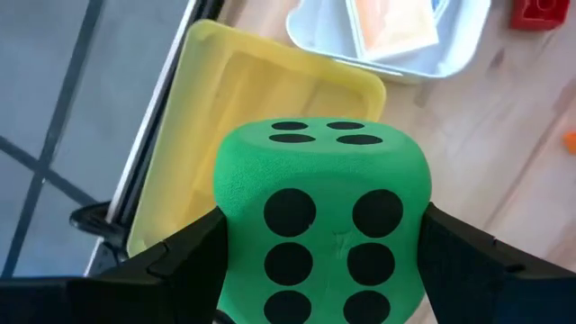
estimated depth of point <162, 22> (inches):
49.7
less depth (point <435, 292> vs point <186, 22>):
point <435, 292>
3D dist point <83, 43> to point <136, 226> (inches):
57.9
farther from viewpoint point <113, 41> vs point <136, 226>:
point <113, 41>
point <181, 90> camera depth (inches):
11.8
point <83, 43> depth estimate (inches):
54.1
Euclidean distance point <435, 292> to point <113, 41> (inches):
64.1
